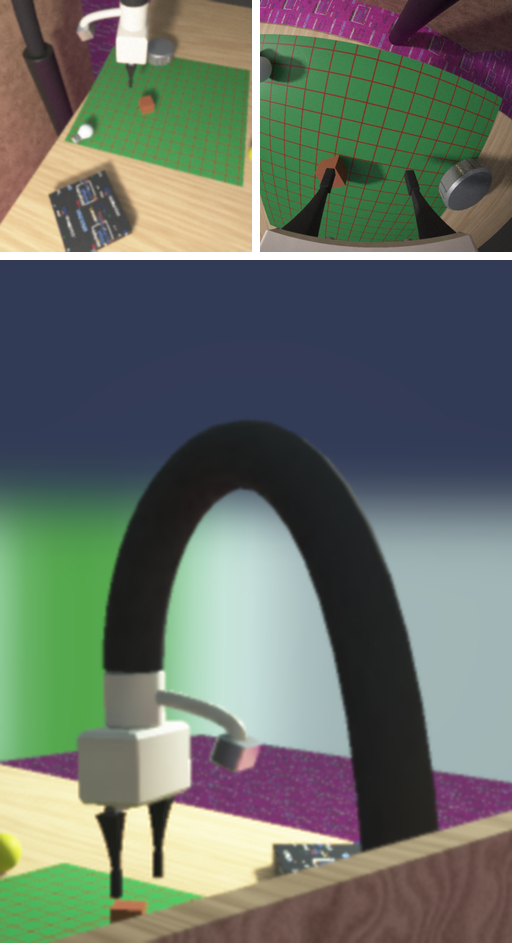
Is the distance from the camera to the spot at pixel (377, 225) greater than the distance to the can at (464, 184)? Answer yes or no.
Yes.
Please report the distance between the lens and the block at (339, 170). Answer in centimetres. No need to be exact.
18 centimeters.
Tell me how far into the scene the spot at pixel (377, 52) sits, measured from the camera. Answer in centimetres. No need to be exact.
16 centimeters.
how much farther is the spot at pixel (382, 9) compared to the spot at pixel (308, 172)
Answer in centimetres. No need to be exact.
53 centimeters.
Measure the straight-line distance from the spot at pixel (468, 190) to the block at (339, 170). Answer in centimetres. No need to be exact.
18 centimeters.
